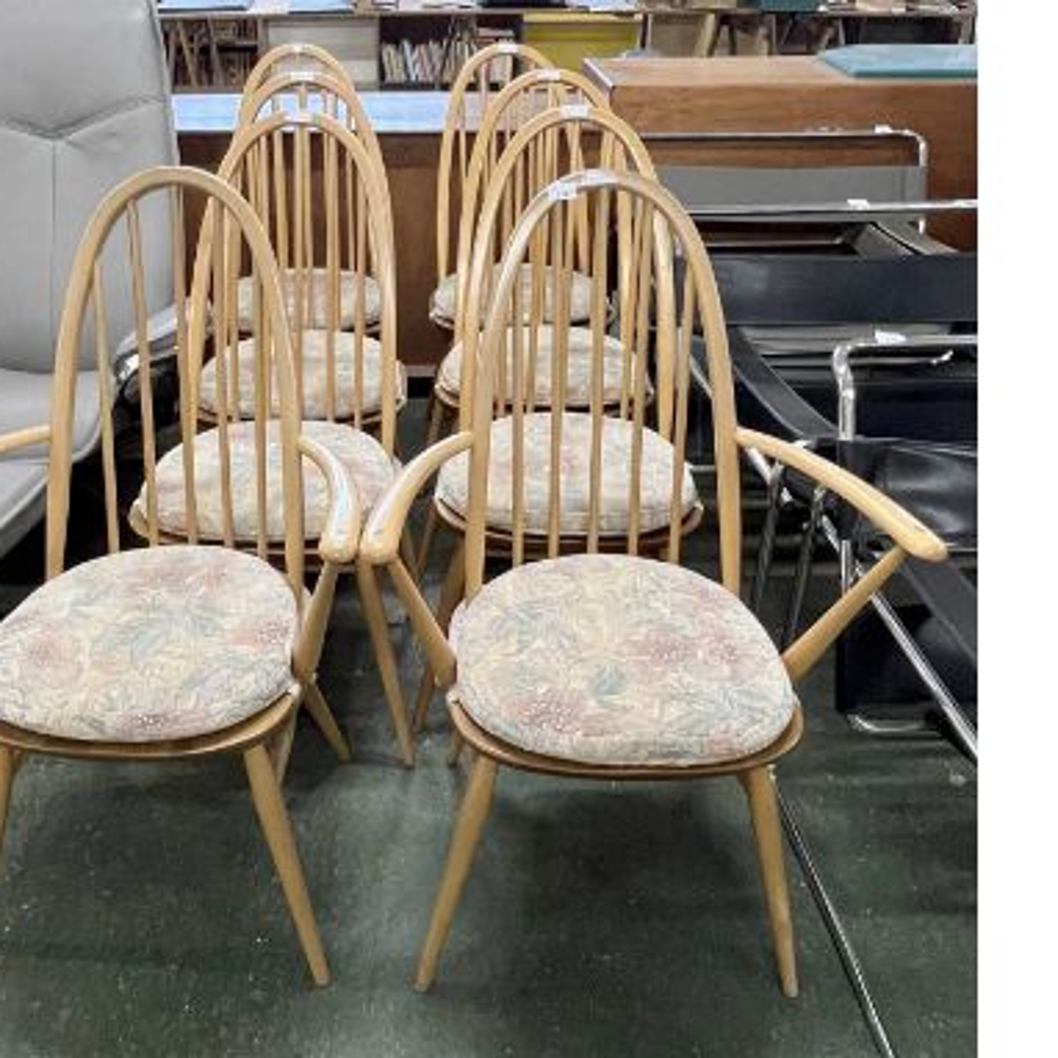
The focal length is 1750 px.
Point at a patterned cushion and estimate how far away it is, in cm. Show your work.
Position in the image: (619, 663)
Opposite edges: (452, 638), (790, 691)
Size in the image = √((790 − 452)² + (691 − 638)²) = 342 px
Actual size ≈ 40.7 cm
Distance = focal length × actual size ÷ size in the image = 1750 × 40.7 ÷ 342 = 208.3 cm
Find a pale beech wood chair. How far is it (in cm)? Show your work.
Position in the image: (616, 613)
Opposite edges: (599, 170), (787, 990)
Size in the image = √((787 − 599)² + (990 − 170)²) = 841 px
Actual size ≈ 101.1 cm
Distance = focal length × actual size ÷ size in the image = 1750 × 101.1 ÷ 841 = 210.4 cm
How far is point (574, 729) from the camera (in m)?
2.007
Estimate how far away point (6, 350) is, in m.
3.142
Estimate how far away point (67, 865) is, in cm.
247.2
